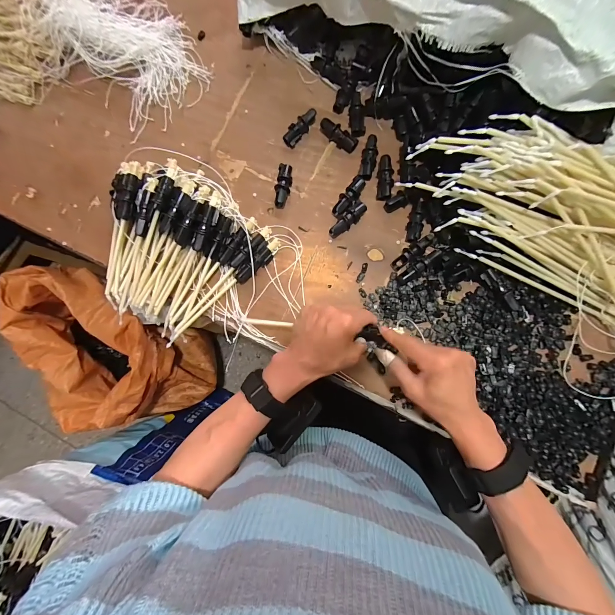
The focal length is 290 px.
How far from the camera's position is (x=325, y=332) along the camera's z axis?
0.313m

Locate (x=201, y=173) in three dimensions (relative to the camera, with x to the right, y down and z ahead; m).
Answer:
(-0.173, -0.219, 0.465)

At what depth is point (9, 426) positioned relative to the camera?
108.2 cm

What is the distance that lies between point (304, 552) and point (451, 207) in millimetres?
434

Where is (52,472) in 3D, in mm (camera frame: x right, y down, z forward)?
(-487, 316, 547)

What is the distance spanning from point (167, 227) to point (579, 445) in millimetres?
626

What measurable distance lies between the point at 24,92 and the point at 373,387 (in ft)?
2.544

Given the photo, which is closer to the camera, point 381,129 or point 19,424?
point 381,129

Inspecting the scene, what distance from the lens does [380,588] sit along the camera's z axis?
0.175 meters

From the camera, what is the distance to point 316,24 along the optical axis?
45.8cm

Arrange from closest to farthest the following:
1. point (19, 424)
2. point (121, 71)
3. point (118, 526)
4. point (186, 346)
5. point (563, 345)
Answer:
point (118, 526) → point (563, 345) → point (121, 71) → point (186, 346) → point (19, 424)

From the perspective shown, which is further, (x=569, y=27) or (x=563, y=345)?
(x=563, y=345)

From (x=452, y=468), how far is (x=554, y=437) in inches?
6.69

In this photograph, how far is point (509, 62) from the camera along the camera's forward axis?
333mm

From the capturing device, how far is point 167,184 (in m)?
0.403

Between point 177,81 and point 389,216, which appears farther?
point 177,81

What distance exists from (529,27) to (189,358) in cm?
87.3

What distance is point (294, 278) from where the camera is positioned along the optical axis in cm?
44.0

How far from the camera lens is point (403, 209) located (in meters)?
0.447

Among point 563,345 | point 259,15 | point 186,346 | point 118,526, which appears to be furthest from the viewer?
point 186,346

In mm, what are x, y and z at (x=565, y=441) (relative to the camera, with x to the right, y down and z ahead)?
(331, 173, 368)

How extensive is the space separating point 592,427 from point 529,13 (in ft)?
1.568

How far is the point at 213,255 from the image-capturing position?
426mm
